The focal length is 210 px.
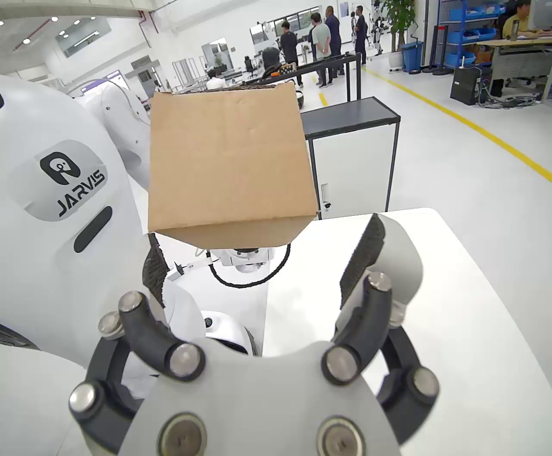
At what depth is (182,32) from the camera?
17.305 feet

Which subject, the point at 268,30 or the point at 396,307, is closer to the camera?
the point at 396,307

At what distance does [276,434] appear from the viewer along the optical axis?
0.045 m

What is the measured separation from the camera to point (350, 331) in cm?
6.6

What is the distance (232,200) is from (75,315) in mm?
289

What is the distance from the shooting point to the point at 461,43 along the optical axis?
10.513 feet

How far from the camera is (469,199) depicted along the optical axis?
5.161ft

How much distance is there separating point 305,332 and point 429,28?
5.940 m

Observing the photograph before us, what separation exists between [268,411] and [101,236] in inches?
12.10

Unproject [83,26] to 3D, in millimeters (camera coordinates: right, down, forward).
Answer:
(-4607, -4809, 4627)

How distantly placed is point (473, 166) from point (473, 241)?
103.9 centimetres

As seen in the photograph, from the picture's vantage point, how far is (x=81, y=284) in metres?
0.239

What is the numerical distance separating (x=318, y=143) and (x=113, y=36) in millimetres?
7252

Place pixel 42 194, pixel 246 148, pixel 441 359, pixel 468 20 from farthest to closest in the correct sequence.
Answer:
pixel 468 20
pixel 441 359
pixel 42 194
pixel 246 148

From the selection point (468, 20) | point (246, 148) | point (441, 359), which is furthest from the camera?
point (468, 20)

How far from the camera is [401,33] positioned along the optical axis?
397.9 centimetres

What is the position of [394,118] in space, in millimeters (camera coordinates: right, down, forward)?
(544, -429, 862)

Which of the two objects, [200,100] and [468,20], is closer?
[200,100]

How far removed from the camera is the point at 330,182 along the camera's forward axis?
1.083m

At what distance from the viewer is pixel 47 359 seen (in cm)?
138.2

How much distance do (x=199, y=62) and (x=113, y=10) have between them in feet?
7.136

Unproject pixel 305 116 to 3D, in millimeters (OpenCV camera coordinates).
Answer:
(207, -564, 1134)

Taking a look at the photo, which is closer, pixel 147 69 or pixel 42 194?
pixel 42 194
